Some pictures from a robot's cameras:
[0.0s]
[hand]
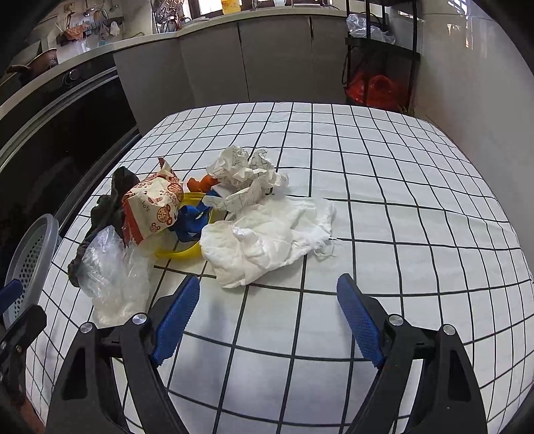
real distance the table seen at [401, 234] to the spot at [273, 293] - 12.6cm
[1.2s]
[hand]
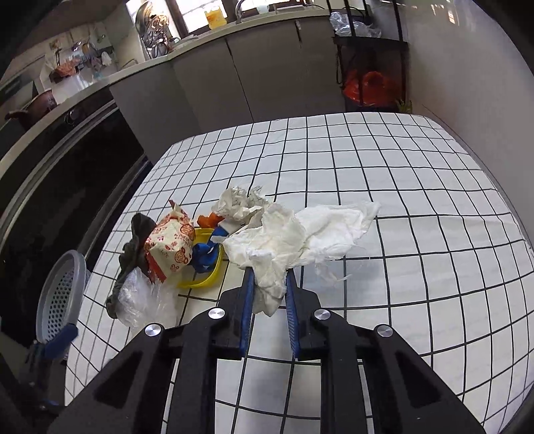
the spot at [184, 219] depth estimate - 21.9cm
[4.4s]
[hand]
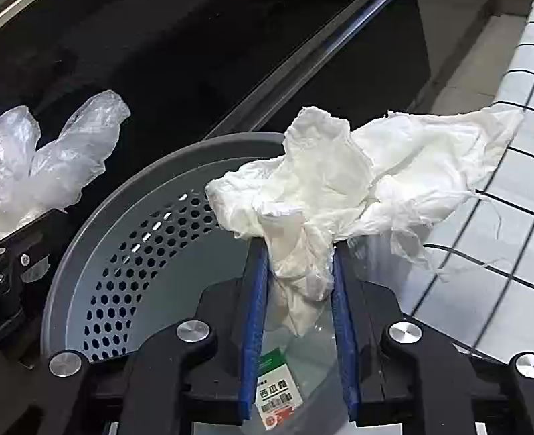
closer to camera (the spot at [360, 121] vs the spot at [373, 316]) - the spot at [373, 316]
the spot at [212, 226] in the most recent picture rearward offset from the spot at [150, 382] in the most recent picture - 33.5cm
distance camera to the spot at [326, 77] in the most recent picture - 60.6cm
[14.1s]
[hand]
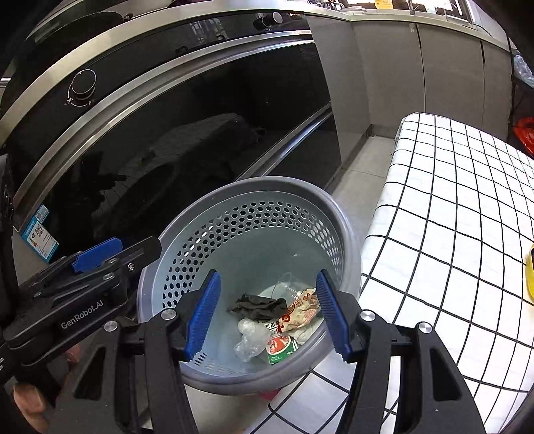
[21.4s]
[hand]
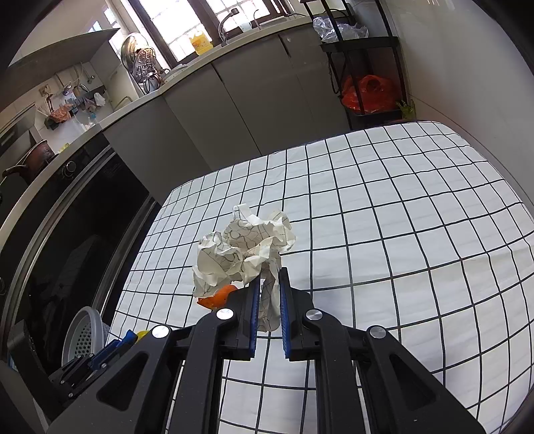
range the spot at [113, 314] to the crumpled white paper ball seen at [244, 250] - 72.0cm
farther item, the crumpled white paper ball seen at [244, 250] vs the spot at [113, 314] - the spot at [113, 314]
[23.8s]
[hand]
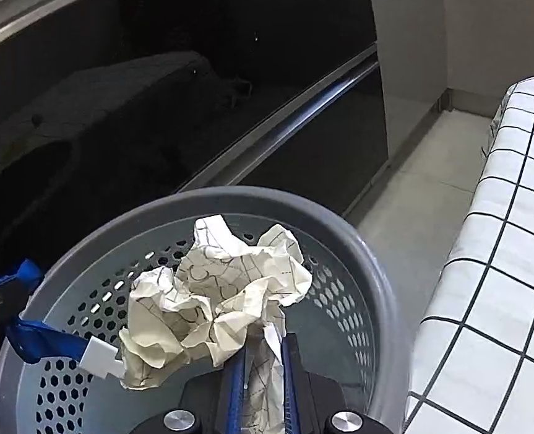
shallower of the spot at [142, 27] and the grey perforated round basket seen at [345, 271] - the grey perforated round basket seen at [345, 271]
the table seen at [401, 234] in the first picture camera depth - 15.9cm
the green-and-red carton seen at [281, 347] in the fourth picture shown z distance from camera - 33.6cm
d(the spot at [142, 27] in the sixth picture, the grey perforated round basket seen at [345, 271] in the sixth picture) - 30.8cm
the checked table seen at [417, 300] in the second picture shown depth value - 13.5cm
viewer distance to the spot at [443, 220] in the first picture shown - 16.1cm
